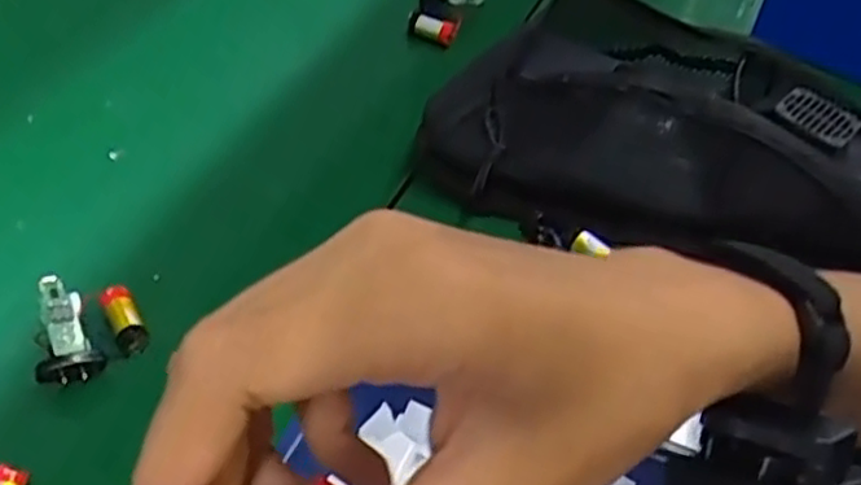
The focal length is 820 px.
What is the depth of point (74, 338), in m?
0.402
